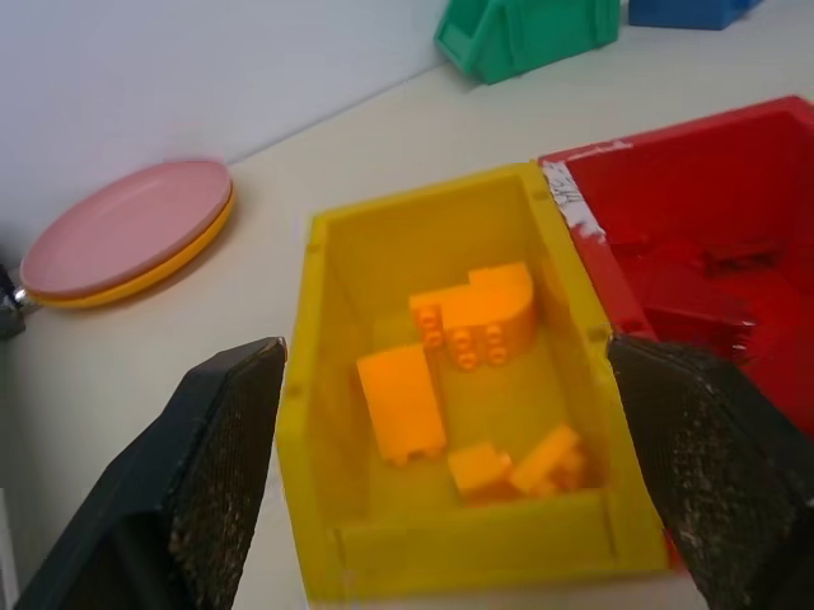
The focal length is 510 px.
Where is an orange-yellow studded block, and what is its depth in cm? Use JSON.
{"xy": [397, 380], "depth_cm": 22.4}
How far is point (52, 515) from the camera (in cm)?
26.2
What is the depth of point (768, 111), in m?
0.222
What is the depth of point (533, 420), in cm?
22.3
